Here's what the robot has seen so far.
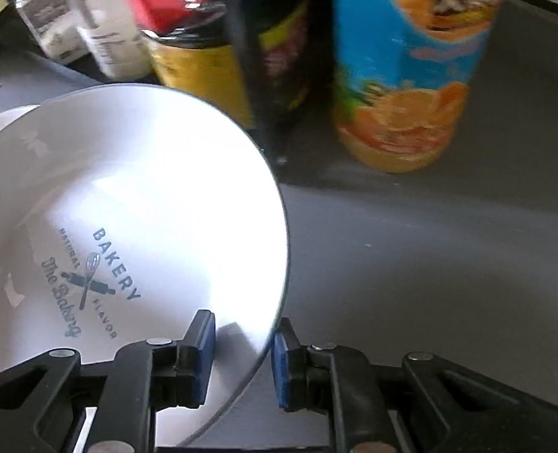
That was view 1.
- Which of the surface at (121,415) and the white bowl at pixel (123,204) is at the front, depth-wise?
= surface at (121,415)
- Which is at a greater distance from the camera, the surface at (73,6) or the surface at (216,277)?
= surface at (73,6)
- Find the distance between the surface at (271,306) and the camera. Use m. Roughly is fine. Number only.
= 0.13
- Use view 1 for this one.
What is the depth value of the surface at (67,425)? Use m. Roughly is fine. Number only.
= 0.07
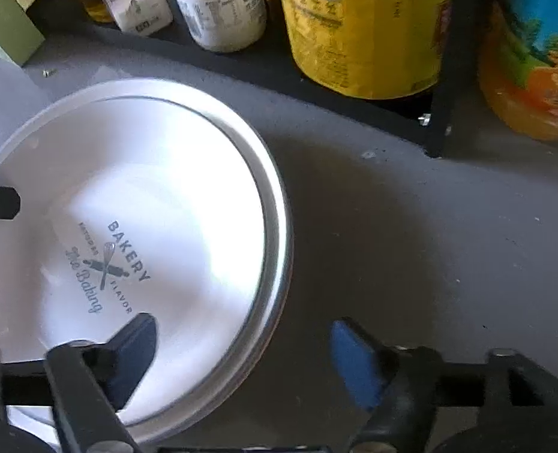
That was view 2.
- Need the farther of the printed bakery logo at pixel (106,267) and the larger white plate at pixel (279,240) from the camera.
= printed bakery logo
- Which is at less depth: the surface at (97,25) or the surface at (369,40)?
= surface at (369,40)
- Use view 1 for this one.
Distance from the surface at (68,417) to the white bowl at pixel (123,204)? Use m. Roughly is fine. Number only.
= 0.11
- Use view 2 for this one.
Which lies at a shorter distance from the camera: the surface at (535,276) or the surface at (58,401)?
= surface at (58,401)
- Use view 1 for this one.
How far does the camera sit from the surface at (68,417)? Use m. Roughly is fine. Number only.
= 0.07
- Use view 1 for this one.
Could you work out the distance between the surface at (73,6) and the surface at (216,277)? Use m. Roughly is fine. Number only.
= 0.24
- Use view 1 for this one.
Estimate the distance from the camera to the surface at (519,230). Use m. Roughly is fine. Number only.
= 0.26
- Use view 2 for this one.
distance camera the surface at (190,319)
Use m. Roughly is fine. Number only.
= 0.21
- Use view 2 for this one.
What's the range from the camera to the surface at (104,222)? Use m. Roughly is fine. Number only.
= 0.24
